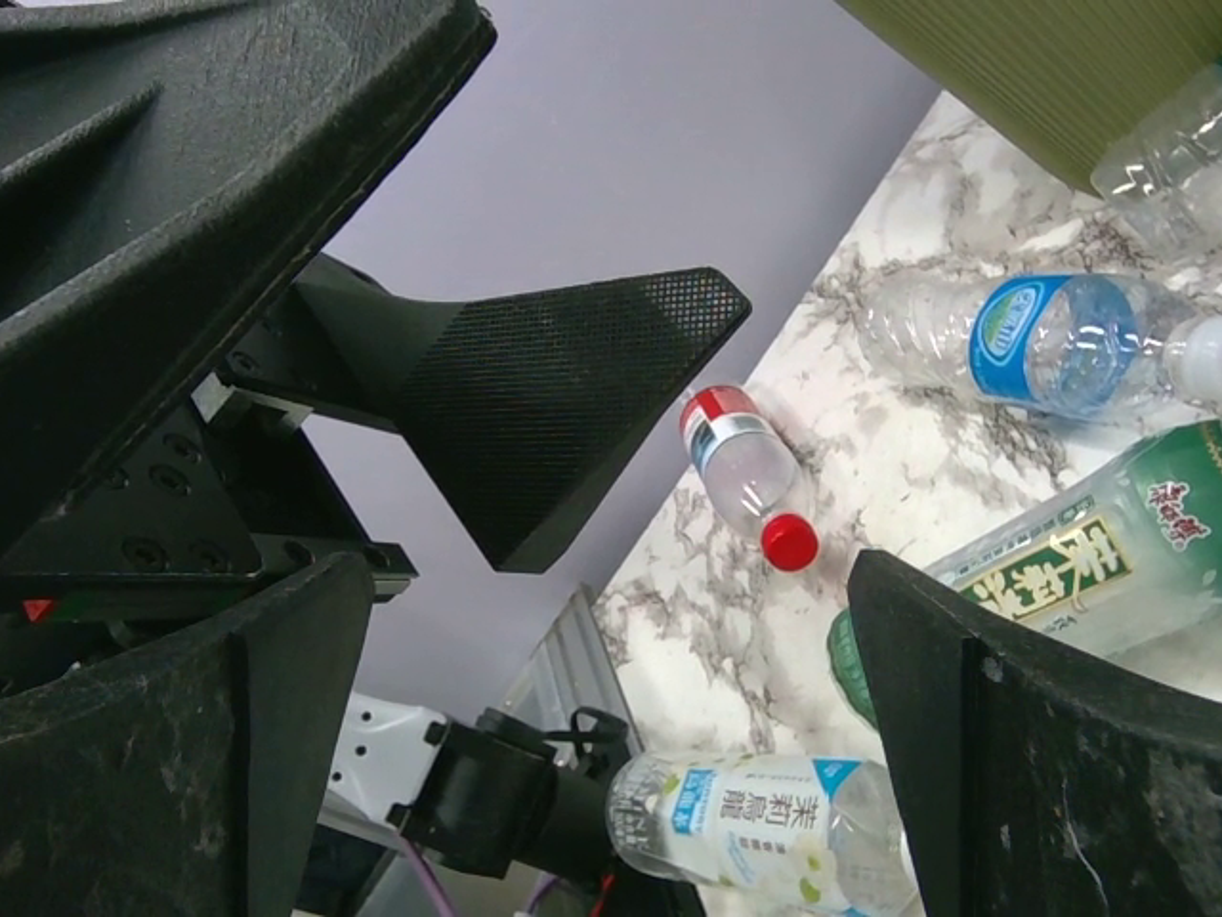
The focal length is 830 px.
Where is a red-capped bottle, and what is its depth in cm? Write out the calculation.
Pixel: (743, 459)
Endpoints: (711, 501), (794, 459)
Apparent size = √((794 - 711)² + (501 - 459)²) = 93 px
True size ≈ 6.1 cm
Distance from the camera = focal length · true size / apparent size = 830 · 6.1 / 93 = 54.4 cm
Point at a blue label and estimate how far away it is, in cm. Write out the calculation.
Pixel: (697, 778)
Endpoints: (684, 833), (701, 770)
Apparent size = √((701 - 684)² + (833 - 770)²) = 65 px
True size ≈ 2.9 cm
Distance from the camera = focal length · true size / apparent size = 830 · 2.9 / 65 = 37.0 cm
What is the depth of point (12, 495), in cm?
8.3
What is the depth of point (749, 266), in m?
0.742
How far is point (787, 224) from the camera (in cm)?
73.7
